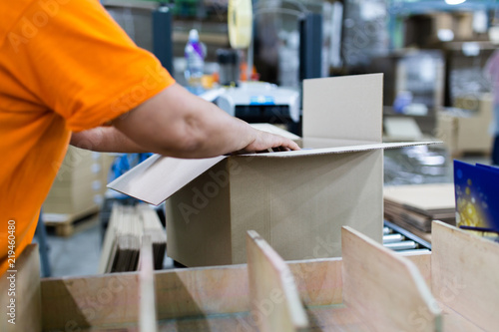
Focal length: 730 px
Query: Looking at this photo, is the white plastic bottle or the open cardboard box @ (279, 184) farther from where the picture was taken?
Result: Between the white plastic bottle and the open cardboard box @ (279, 184), the more distant from the lens is the white plastic bottle.
Query: For this image, determine the depth of the wooden divider @ (385, 287). No need to be exact.
Result: Judging by eye, the wooden divider @ (385, 287) is 118 centimetres from the camera.
Query: distance the open cardboard box @ (279, 184) and the wooden divider @ (385, 287)
No need to be exact.
Result: A straight line from the open cardboard box @ (279, 184) to the wooden divider @ (385, 287) would be 34 centimetres long.
Query: At what distance from the camera does the spot at (133, 61) appear? No need to be exact.
Result: Measured from the camera, the spot at (133, 61) is 114 centimetres away.
Query: Which one's nearer, the spot at (168, 108) or the spot at (394, 207)?
Result: Measured from the camera, the closer of the spot at (168, 108) and the spot at (394, 207) is the spot at (168, 108).
Query: Estimate the distance that separates the white plastic bottle @ (195, 61) and the spot at (133, 61). No need to be exact.
Result: The estimated distance from the spot at (133, 61) to the white plastic bottle @ (195, 61) is 183 centimetres.
